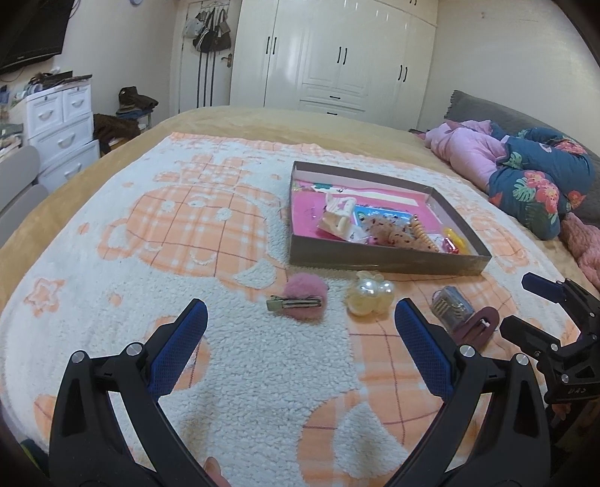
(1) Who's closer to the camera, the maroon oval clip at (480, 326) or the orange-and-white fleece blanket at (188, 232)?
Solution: the maroon oval clip
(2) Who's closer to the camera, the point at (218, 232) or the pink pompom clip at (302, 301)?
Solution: the pink pompom clip at (302, 301)
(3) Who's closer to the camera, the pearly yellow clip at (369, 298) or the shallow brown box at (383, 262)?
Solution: the pearly yellow clip
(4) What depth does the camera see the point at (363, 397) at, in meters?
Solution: 0.14 meters
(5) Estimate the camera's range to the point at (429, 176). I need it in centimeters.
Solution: 64 centimeters
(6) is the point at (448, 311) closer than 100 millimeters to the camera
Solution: no
